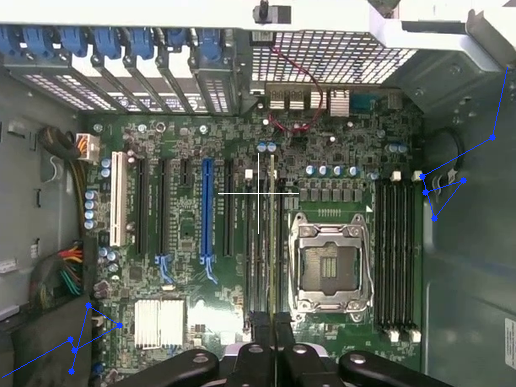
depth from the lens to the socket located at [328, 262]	31.2 centimeters.
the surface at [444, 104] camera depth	25.0 centimeters.
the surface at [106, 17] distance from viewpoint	16.6 centimeters.
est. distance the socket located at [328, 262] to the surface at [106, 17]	25.6 centimeters.
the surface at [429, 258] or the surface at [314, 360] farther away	The surface at [429, 258].
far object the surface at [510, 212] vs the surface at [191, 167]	The surface at [191, 167].
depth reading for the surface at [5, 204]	21.8 centimeters.
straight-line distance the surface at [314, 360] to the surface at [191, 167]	24.0 centimeters.
